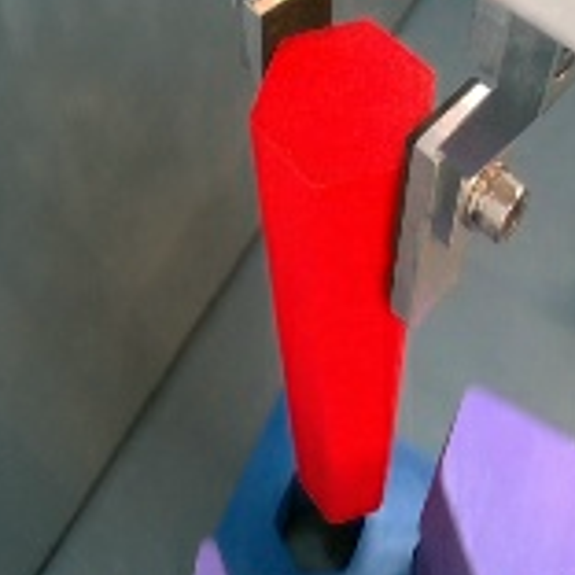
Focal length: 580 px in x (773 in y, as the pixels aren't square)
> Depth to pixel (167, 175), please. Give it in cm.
36
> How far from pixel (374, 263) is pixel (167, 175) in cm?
26
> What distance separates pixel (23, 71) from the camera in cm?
31
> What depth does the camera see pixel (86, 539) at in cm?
32
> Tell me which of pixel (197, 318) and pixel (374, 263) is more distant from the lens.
pixel (197, 318)
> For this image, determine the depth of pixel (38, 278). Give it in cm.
31
